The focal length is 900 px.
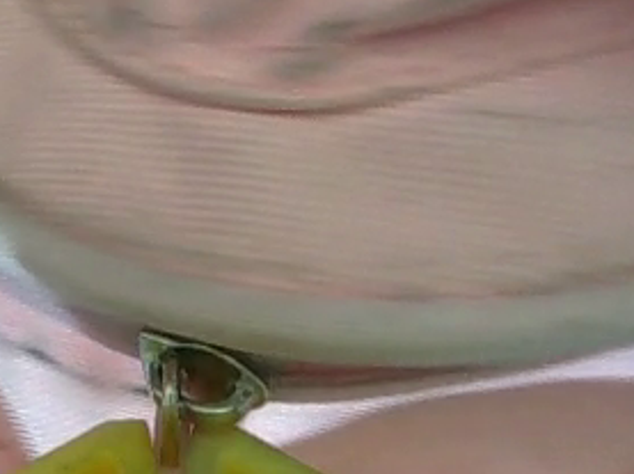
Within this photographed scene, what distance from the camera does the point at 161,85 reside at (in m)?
0.092

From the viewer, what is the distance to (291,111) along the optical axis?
9.3cm

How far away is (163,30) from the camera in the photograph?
93 mm

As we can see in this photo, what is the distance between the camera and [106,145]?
3.56 inches

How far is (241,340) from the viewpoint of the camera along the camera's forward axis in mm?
88

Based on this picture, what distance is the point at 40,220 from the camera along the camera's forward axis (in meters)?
0.089

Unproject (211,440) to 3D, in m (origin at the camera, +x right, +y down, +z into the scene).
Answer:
(-0.010, 0.019, 0.088)

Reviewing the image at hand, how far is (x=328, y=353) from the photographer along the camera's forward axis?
0.089 m

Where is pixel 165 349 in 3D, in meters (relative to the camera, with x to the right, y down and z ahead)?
(-0.015, 0.011, 0.090)

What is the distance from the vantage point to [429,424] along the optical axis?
0.133 metres

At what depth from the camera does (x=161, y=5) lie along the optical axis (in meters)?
0.093

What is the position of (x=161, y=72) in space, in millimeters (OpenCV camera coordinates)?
(-16, -17, 93)
